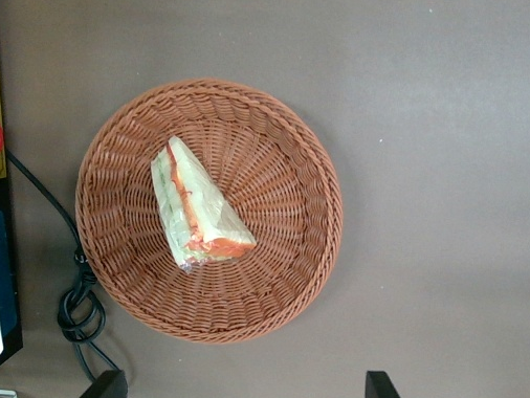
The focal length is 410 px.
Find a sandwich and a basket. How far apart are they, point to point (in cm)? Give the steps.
Sandwich: pixel (197, 208), depth ≈ 38.7 cm
Basket: pixel (287, 191), depth ≈ 47.1 cm
Difference across the image ≈ 9.2 cm
Depth difference = 47.1 - 38.7 = 8.4 cm
Straight-line distance = sqrt(difference across the image^2 + depth difference^2) = sqrt(9.2^2 + 8.4^2) = 12.5 cm
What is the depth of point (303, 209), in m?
0.479
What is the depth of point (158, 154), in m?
0.455
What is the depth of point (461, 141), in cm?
46.4
